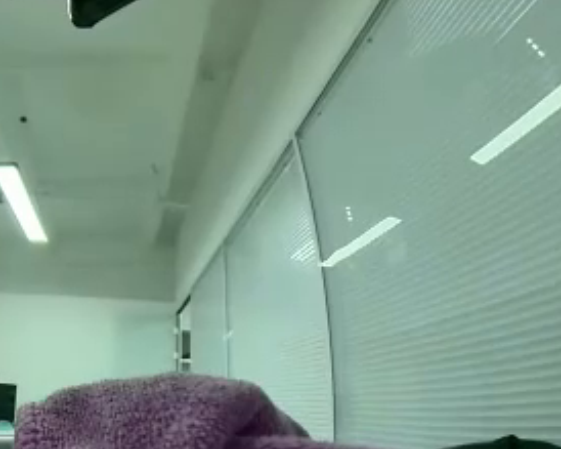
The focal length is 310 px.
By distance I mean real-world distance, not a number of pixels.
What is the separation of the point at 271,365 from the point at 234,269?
0.872 m

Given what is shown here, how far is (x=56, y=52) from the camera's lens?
1.836m

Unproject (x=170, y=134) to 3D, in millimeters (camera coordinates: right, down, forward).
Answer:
(-943, -867, 2819)

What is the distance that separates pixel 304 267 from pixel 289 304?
7.78 inches

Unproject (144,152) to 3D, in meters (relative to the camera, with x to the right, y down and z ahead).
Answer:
(-1.266, -0.762, 2.927)

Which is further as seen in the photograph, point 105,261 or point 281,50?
point 105,261

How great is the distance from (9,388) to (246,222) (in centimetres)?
292.1

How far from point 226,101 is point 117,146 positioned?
3.588 ft

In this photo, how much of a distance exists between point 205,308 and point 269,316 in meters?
1.305

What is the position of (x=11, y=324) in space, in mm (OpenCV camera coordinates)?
(-3408, 1119, 2811)

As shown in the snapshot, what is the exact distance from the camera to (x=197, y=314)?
118.80 inches

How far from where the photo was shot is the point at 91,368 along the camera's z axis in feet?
10.155

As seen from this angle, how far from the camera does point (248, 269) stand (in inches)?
78.76

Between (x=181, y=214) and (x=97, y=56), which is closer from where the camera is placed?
(x=97, y=56)

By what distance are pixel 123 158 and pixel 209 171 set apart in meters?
0.876

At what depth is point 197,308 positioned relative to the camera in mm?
3053

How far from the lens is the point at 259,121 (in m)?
2.047

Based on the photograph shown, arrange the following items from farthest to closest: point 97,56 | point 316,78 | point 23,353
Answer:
point 23,353
point 97,56
point 316,78

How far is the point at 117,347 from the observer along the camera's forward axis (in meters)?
3.413

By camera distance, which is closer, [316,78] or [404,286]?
[404,286]

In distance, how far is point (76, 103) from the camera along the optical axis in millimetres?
2253

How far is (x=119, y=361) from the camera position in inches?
131.18

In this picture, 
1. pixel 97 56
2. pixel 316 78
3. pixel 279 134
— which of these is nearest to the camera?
pixel 316 78
